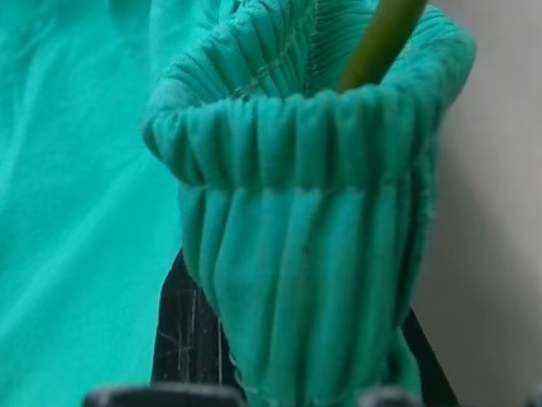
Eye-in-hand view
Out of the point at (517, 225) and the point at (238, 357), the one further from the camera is the point at (517, 225).
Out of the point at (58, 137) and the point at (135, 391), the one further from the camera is the point at (58, 137).
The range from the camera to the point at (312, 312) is 3 in.
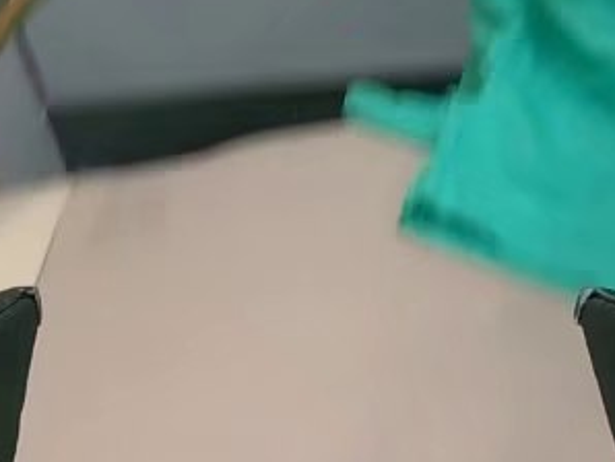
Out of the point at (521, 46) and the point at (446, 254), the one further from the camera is the point at (521, 46).
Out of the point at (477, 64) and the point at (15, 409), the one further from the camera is the point at (477, 64).
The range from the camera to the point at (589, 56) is 20 in.
